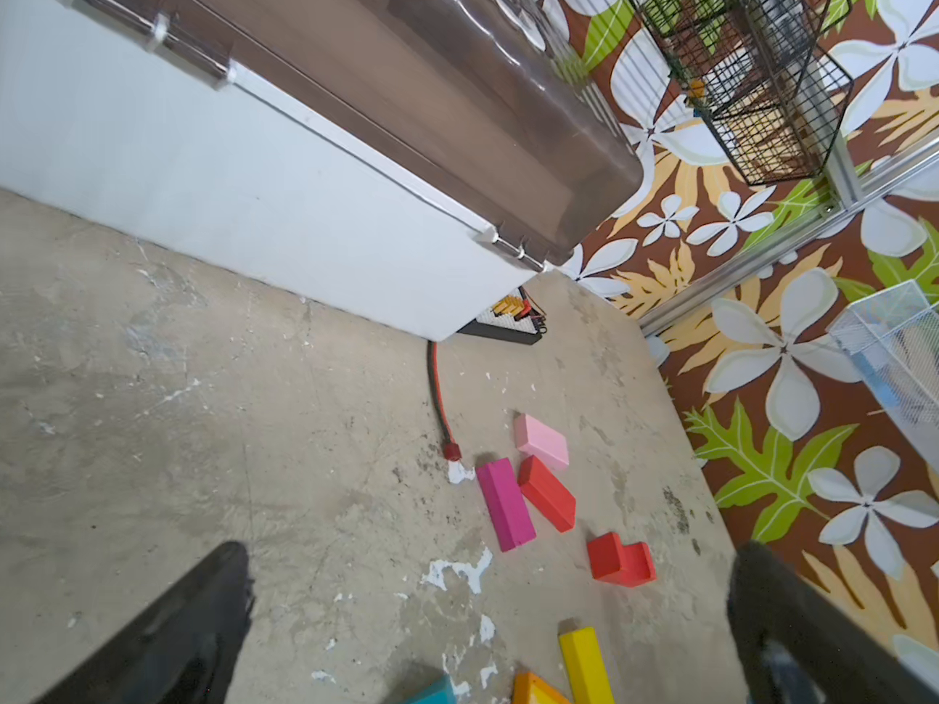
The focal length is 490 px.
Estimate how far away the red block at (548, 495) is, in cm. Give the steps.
True span ≈ 6.7 cm
Edge pixels: (521, 464), (574, 525)
Span in pixels = √((574 - 521)² + (525 - 464)²) = 81 px
Depth = focal length · true span / span in pixels = 490 · 6.7 / 81 = 40.5 cm
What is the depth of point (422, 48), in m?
0.225
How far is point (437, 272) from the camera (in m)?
0.343
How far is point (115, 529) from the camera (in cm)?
20.7
